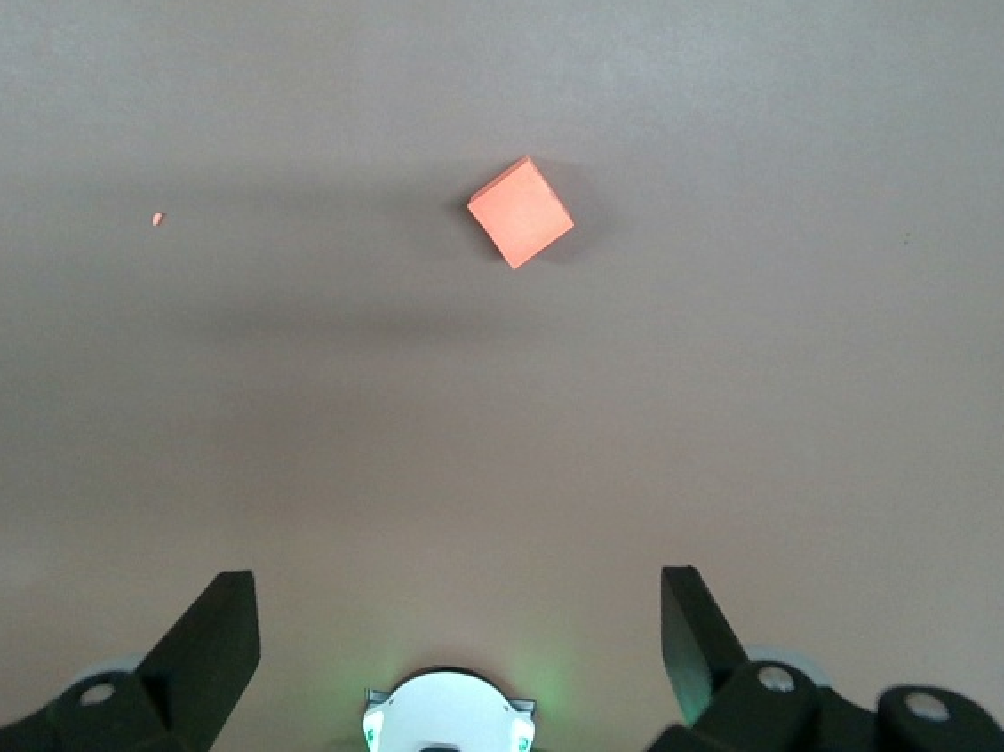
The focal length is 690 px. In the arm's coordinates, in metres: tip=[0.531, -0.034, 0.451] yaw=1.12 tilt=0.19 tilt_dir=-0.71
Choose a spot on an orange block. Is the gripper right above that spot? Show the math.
Orange block: at (519, 208)
Going straight down, the gripper lands at: (511, 254)
Error right in the picture ≈ 0.007 m
Error up in the picture ≈ 0.036 m
Picture right, in the arm's axes = (cos(yaw), sin(yaw)) = (cos(1.12), sin(1.12)) = (0.436, 0.900)
Picture up, in the arm's axes = (-sin(yaw), cos(yaw)) = (-0.900, 0.436)
Move = error right × picture right + error up × picture up = 0.007 × (0.436, 0.900) + 0.036 × (-0.900, 0.436) = (-0.029, 0.022) m
New position = tip + move = (0.531, -0.034) + (-0.029, 0.022) = (0.502, -0.012) m
Length of the move = √((-0.029)² + 0.022²) = 0.036 m
Lined up (within 0.02 m)? 0.036 ≥ 0.02, so no
